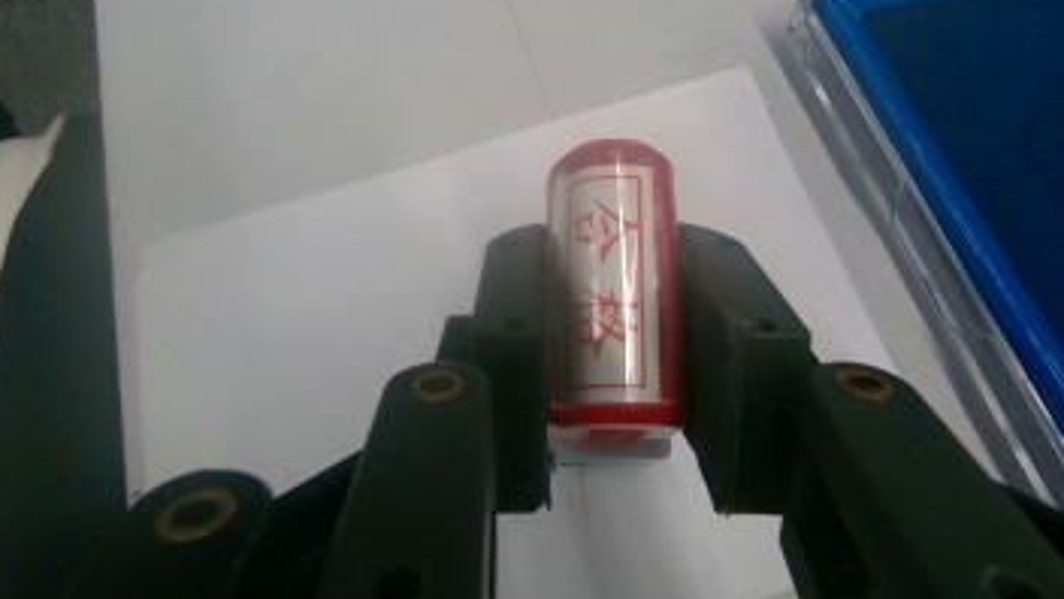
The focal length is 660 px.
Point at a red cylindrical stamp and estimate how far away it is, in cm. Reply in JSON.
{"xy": [612, 222], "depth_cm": 9.6}
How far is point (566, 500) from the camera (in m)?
0.12
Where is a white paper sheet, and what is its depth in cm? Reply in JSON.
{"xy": [297, 297], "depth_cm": 14.1}
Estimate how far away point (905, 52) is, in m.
0.15
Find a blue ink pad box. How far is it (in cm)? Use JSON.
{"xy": [995, 62], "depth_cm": 14.4}
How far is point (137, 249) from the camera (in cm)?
15.1
